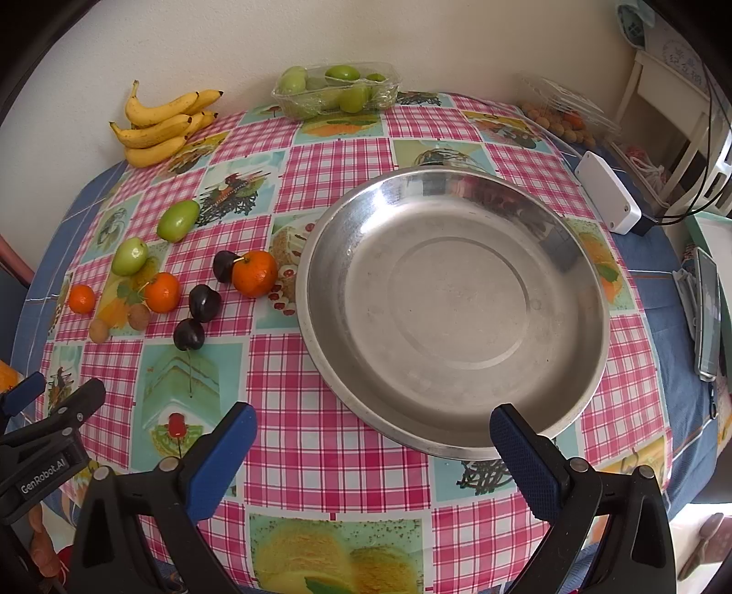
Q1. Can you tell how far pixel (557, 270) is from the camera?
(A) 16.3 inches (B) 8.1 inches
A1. (B)

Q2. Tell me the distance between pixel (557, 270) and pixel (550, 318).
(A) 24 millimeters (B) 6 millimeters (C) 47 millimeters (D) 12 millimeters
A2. (C)

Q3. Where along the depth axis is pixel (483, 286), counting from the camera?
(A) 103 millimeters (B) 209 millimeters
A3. (B)

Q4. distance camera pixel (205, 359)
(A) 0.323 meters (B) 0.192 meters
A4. (B)

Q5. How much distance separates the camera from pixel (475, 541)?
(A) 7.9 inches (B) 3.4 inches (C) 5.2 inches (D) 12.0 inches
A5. (C)

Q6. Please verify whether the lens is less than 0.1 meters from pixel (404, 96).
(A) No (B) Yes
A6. (A)

